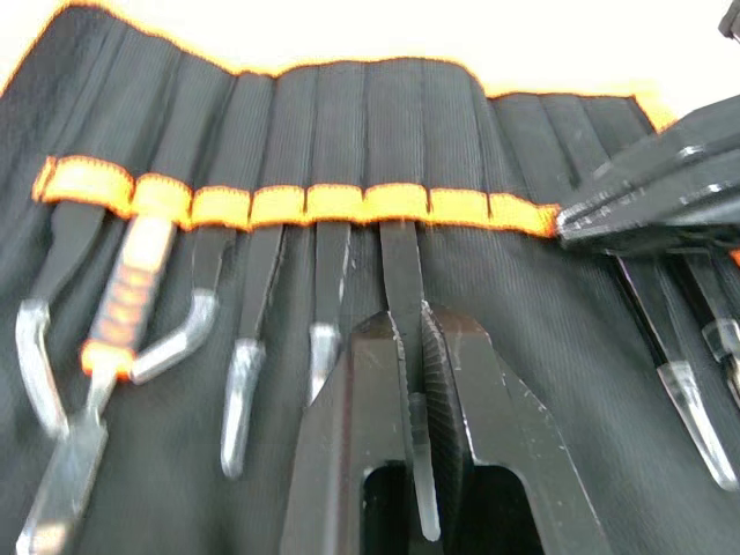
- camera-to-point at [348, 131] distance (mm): 130
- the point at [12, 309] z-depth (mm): 95
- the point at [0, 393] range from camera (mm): 87
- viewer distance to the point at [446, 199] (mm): 119
